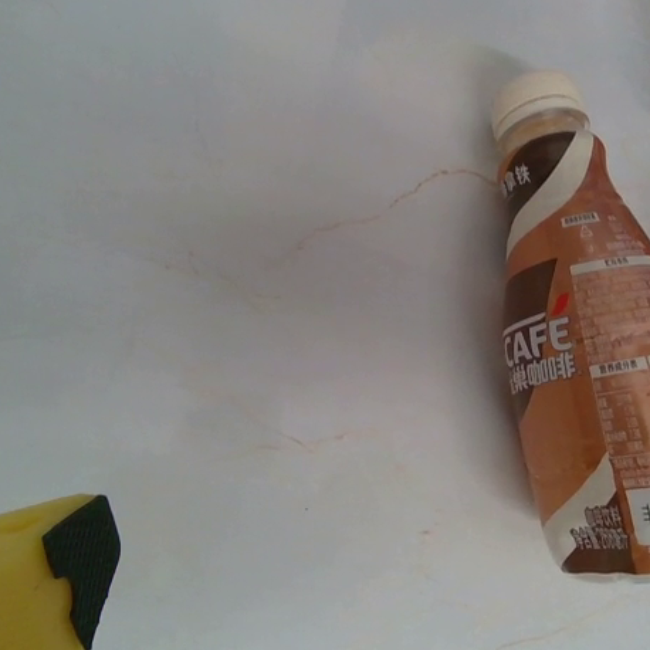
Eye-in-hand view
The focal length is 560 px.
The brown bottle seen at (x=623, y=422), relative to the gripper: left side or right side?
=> right
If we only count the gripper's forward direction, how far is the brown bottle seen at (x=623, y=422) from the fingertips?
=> 2.0 inches
